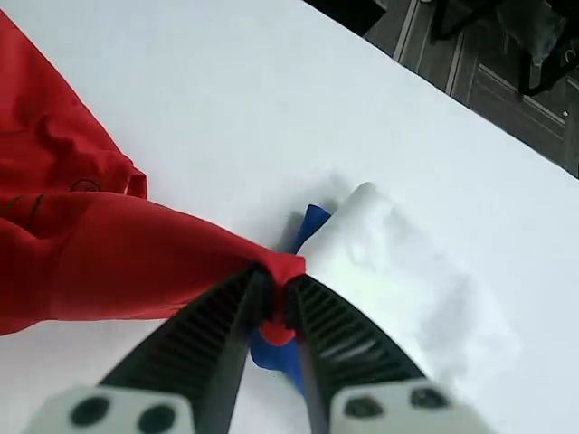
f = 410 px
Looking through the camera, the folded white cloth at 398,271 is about 11.1 inches away.
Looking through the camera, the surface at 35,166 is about 9.7 inches away.
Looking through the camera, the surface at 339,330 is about 4.0 inches away.
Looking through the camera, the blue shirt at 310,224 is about 11.9 inches away.
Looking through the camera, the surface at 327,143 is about 13.8 inches away.
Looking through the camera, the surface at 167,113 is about 12.0 inches away.
